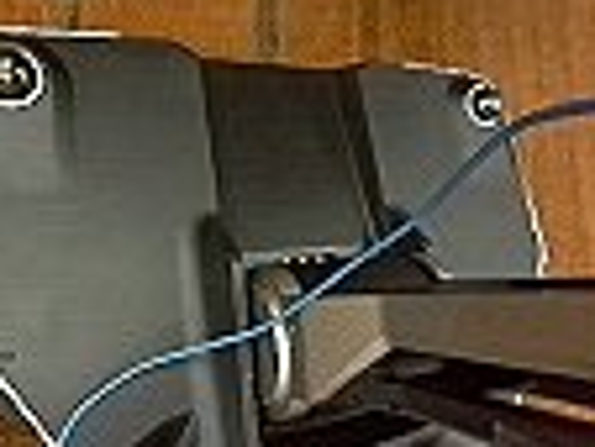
Along the camera's viewing axis, the dark grey plate at 92,249 is 16.0 in out.
The depth of the spot at 592,181 is 44.8 in.
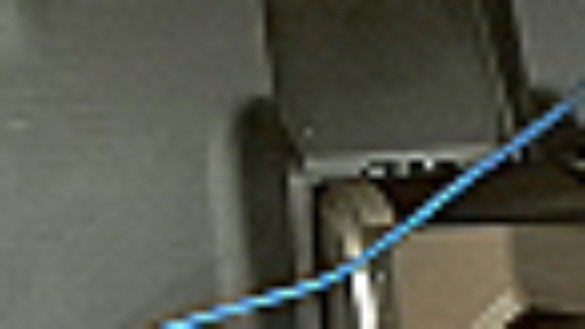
Along the camera's viewing axis, the spot at 532,276 is 10.3 in out.
The depth of the spot at 20,108 is 16.8 in.
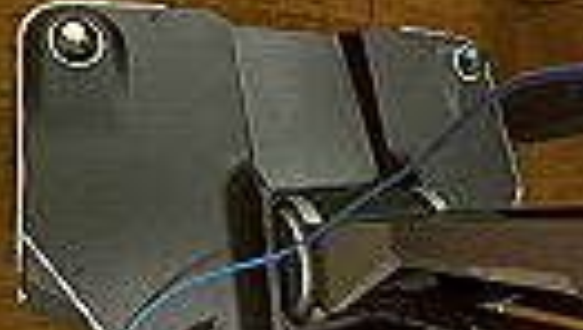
Along the camera's viewing axis, the spot at 28,278 is 14.3 in out.
The depth of the spot at 402,82 is 23.0 in.
